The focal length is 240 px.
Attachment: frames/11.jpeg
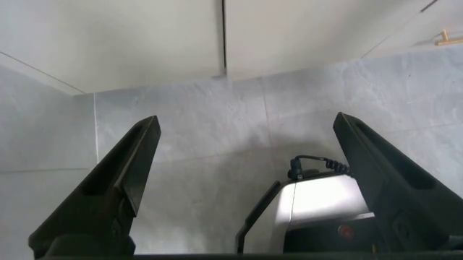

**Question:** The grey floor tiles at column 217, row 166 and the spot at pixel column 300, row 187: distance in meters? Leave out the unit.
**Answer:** 0.289

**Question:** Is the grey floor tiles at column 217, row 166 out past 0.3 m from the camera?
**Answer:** Yes

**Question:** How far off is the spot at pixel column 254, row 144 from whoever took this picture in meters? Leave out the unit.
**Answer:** 0.716

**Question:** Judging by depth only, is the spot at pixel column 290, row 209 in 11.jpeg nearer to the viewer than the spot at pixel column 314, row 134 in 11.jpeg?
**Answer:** Yes

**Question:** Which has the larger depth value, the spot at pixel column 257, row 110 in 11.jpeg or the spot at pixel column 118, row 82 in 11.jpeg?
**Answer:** spot at pixel column 257, row 110 in 11.jpeg

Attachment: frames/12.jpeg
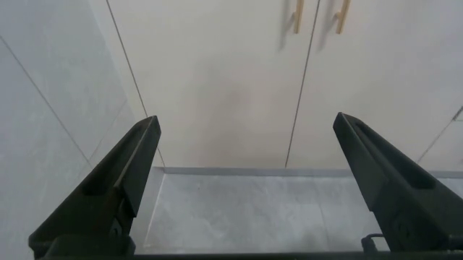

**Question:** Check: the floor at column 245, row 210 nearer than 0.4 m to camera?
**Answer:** No

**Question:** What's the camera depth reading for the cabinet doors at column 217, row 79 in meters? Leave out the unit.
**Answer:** 0.521

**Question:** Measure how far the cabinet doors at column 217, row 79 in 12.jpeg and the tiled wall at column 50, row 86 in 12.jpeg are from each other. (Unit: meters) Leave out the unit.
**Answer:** 0.296

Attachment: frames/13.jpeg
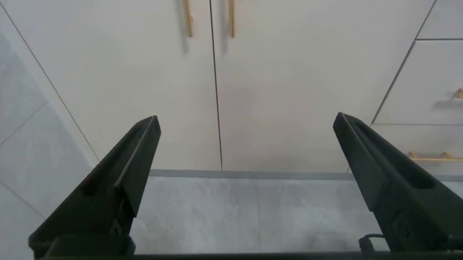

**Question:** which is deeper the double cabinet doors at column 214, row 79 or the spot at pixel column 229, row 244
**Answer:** spot at pixel column 229, row 244

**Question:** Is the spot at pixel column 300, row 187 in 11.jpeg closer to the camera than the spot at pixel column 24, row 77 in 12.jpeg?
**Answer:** No

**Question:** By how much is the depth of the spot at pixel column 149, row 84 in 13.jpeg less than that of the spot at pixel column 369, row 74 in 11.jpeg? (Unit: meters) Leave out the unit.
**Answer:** 0.236

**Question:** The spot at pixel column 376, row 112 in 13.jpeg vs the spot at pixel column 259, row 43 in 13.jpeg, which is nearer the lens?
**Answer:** spot at pixel column 259, row 43 in 13.jpeg

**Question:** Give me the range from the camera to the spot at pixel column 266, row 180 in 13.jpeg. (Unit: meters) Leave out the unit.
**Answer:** 0.814

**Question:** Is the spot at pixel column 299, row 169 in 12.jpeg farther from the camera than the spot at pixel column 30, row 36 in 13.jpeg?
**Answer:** Yes

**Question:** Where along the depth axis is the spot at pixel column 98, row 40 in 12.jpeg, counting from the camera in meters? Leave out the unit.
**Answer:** 0.439

